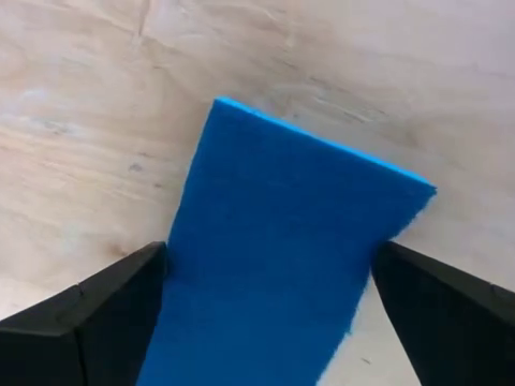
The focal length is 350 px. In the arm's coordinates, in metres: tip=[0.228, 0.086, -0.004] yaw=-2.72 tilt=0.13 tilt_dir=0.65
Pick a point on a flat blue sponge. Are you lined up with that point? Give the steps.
Flat blue sponge: pixel (284, 257)
Spot straight below the gripper: (266, 252)
Error right in the image ≈ 0.006 m
Error up in the image ≈ -0.001 m
Image right, in the arm's axes = (cos(yaw), sin(yaw)) = (cos(-2.72), sin(-2.72)) = (-0.912, -0.409)
Image up, in the arm's axes = (-sin(yaw), cos(yaw)) = (0.409, -0.912)
Move = error right × image right + error up × image up = 0.006 × (-0.912, -0.409) + (-0.001) × (0.409, -0.912) = (-0.006, -0.002) m
Target = tip + move = (0.228, 0.086) + (-0.006, -0.002) = (0.222, 0.084) m
Length of the move = √((-0.006)² + (-0.002)²) = 0.006 m
Lined up (within 0.02 m)? 0.006 < 0.02, so yes
